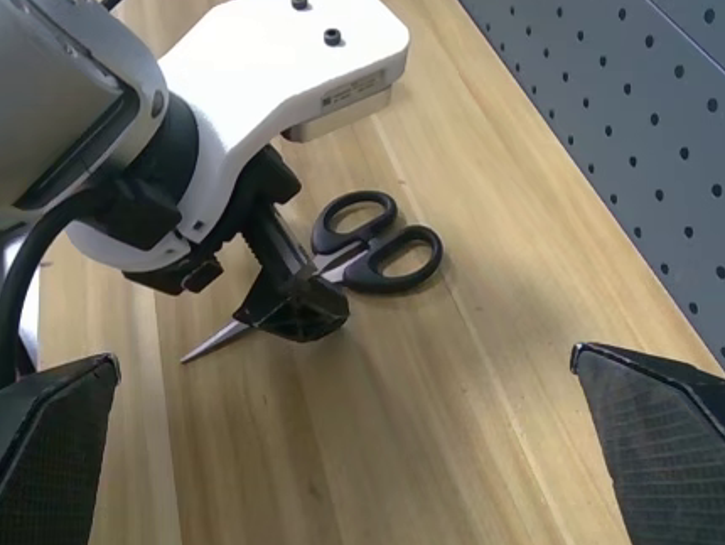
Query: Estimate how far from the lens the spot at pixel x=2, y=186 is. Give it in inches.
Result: ~6.1 in
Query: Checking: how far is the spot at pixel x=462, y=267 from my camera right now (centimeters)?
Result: ~32.6 cm
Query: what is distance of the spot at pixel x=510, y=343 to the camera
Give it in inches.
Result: ~11.7 in
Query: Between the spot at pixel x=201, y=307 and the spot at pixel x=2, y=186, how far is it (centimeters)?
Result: ~15.2 cm
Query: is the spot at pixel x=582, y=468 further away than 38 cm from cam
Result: Nope
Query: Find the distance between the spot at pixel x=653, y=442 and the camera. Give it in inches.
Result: ~3.4 in
